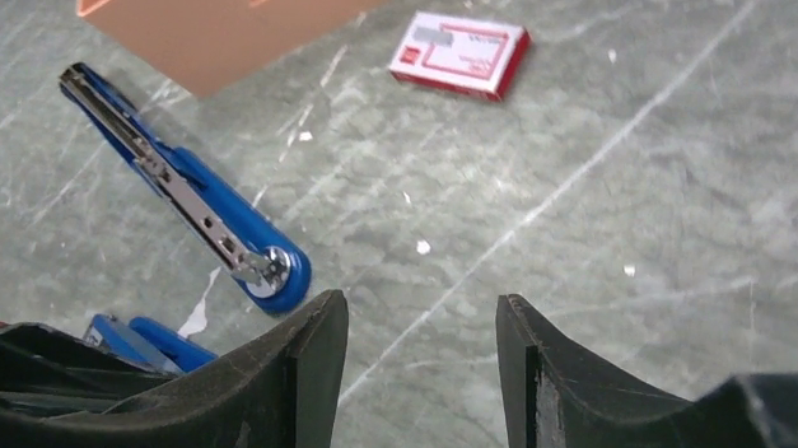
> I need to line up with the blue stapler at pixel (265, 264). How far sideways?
About 9cm to the left.
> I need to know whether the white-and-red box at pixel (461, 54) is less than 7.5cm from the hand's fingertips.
no
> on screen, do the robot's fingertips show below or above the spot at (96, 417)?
In the image, the robot's fingertips are above the spot at (96, 417).
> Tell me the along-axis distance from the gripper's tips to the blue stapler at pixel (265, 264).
9cm forward.
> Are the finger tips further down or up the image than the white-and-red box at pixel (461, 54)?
In the image, the finger tips appear further down.
